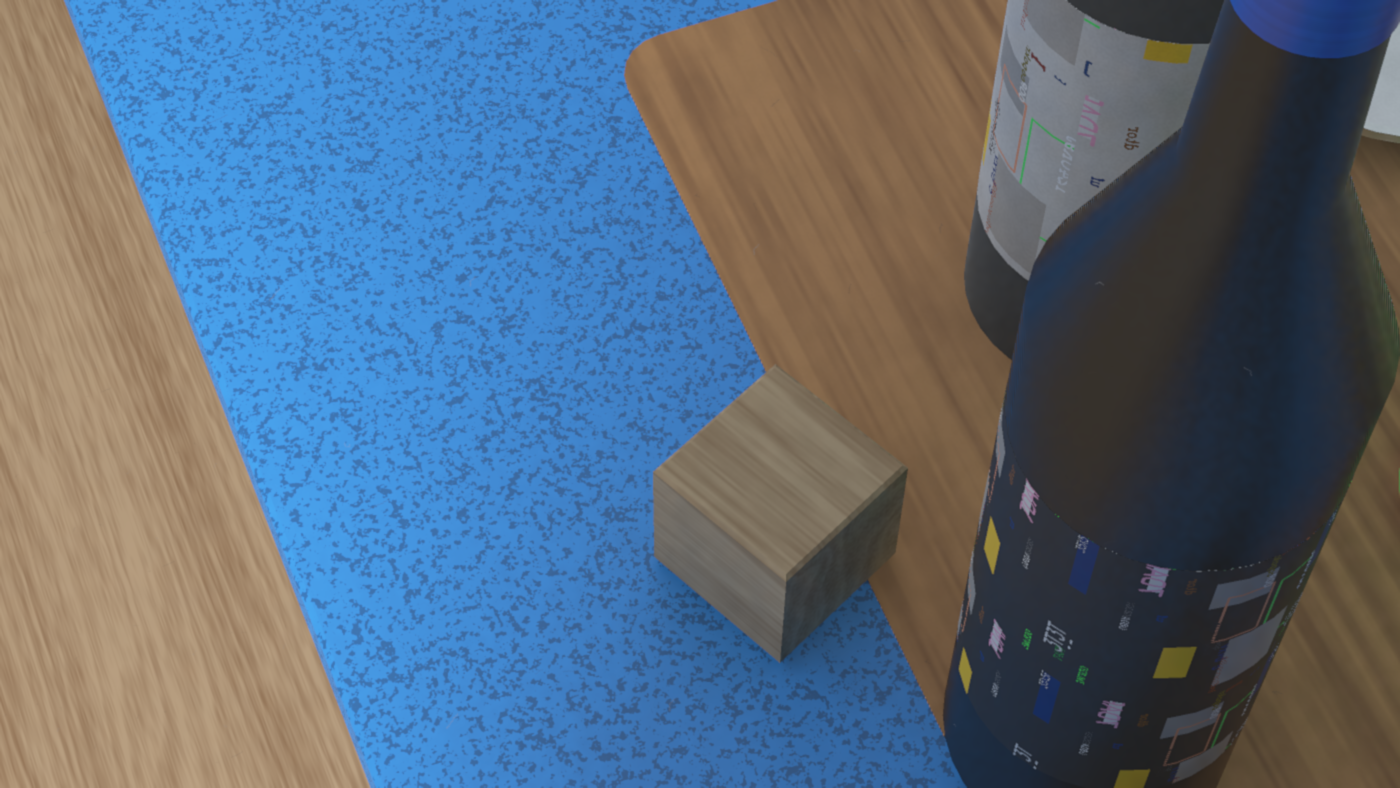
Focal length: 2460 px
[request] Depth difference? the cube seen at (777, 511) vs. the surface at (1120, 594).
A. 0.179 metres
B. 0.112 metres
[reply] B
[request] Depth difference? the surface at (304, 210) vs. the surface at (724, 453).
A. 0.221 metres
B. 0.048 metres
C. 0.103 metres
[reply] C
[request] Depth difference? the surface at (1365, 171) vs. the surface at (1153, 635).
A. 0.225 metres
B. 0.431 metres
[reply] A
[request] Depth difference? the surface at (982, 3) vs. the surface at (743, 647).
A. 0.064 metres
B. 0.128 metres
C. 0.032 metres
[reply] B
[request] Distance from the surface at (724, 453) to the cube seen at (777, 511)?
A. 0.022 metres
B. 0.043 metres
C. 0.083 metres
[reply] A
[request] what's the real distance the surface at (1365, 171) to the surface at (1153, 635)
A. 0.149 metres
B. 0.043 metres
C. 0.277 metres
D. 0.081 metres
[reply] C
